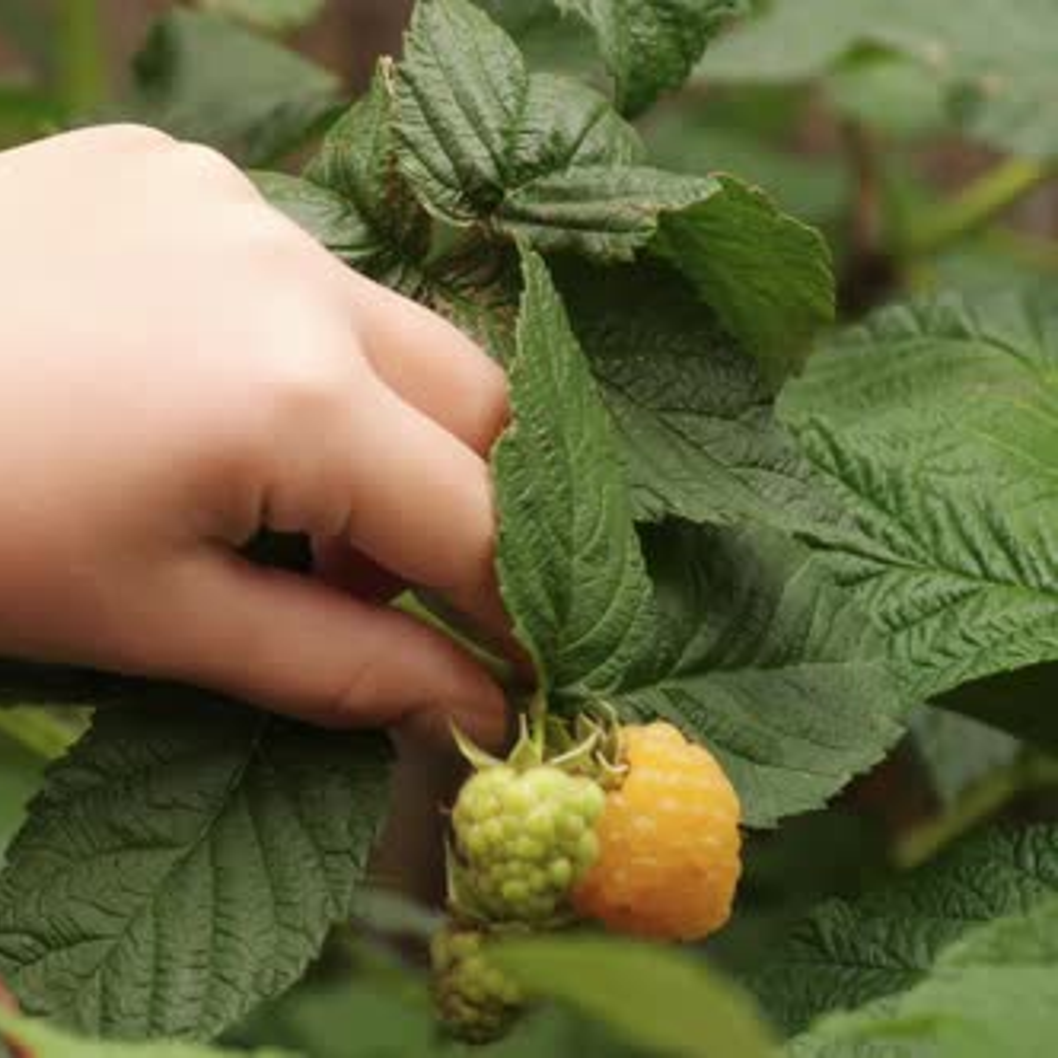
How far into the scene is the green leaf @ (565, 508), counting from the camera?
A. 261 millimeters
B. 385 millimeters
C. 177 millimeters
B.
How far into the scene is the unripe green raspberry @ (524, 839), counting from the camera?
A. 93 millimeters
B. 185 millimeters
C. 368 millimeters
C.
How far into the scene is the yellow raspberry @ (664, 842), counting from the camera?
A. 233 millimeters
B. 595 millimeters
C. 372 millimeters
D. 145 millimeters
C.
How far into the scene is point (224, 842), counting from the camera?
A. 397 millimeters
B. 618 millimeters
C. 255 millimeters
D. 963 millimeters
A.
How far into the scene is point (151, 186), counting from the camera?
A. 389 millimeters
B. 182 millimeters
A.
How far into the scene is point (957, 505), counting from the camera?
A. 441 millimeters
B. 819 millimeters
A.
